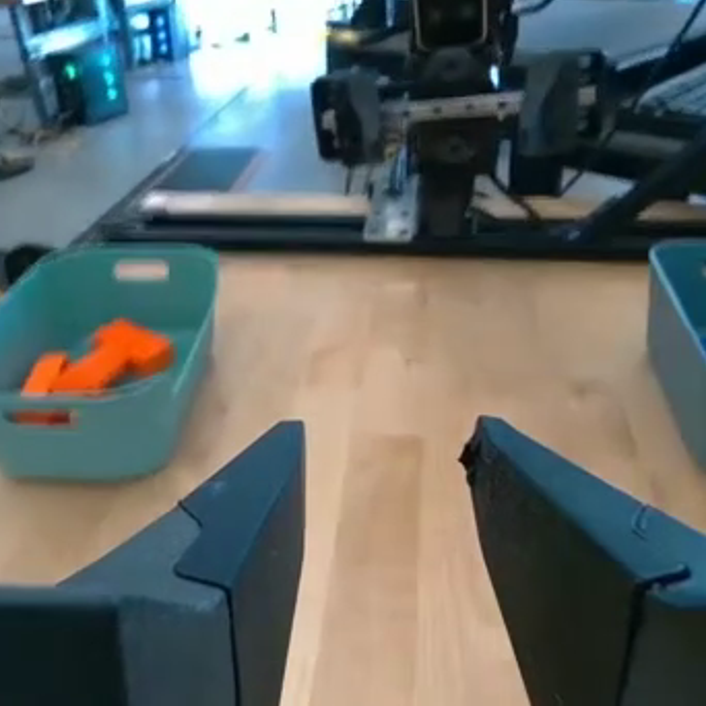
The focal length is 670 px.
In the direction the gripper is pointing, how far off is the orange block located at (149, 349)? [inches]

Approx. 15.2 in

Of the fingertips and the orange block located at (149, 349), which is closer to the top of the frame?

The orange block located at (149, 349)

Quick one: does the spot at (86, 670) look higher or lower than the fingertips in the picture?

Lower

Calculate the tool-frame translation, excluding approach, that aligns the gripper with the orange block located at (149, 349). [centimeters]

Left: 14.5 cm, down: 12.4 cm

